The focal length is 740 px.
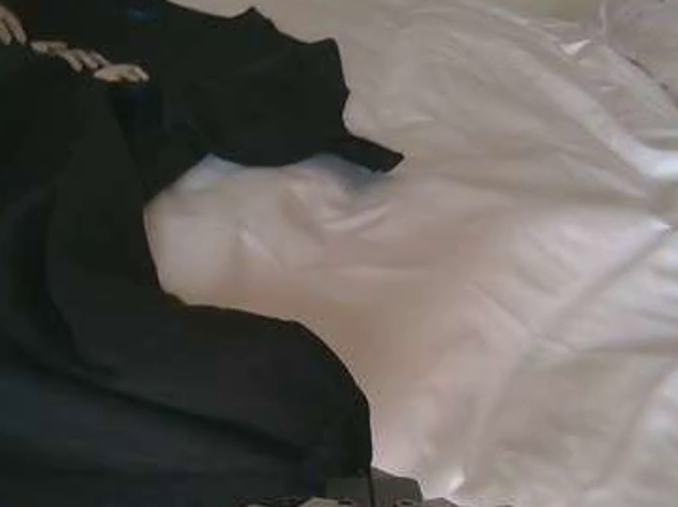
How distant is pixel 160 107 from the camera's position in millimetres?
467

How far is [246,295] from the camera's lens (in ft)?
1.18

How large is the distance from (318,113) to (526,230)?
0.778 feet

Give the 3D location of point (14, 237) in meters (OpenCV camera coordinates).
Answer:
(-0.131, -0.006, 0.296)

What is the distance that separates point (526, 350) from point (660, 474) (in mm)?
88

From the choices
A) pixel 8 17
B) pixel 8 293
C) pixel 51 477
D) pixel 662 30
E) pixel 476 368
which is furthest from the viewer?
pixel 662 30

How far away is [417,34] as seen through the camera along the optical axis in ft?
3.06

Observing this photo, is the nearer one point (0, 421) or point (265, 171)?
point (0, 421)

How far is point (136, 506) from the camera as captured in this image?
8.89 inches

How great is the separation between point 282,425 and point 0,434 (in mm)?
93

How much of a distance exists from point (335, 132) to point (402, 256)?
0.14m

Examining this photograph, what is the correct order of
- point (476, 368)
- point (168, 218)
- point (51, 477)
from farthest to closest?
1. point (168, 218)
2. point (476, 368)
3. point (51, 477)

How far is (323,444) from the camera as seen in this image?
0.785 ft

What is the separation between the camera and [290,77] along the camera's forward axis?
628 millimetres

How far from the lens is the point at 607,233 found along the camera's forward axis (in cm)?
49.1

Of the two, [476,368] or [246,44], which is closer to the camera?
[476,368]

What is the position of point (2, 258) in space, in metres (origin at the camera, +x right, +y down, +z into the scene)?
(-0.131, 0.002, 0.285)

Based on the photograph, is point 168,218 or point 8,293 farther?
point 168,218

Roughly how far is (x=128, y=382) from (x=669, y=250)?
0.39 metres

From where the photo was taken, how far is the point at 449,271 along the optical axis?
0.40 m

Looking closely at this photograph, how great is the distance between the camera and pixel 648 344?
0.41m

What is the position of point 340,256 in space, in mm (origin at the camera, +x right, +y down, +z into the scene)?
(1, 2, 403)

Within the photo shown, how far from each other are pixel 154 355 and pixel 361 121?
428mm
